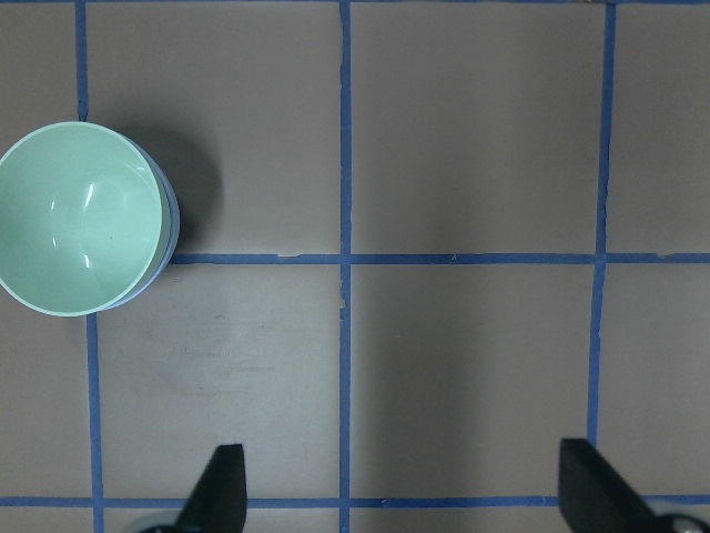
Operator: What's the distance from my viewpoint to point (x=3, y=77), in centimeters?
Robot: 47.3
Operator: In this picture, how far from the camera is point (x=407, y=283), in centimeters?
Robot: 49.1
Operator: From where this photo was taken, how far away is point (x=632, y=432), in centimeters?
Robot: 50.3
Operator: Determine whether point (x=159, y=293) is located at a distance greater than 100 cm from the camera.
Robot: No
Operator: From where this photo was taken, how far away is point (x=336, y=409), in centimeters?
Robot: 49.9
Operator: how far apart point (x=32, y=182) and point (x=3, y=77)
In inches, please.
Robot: 4.8
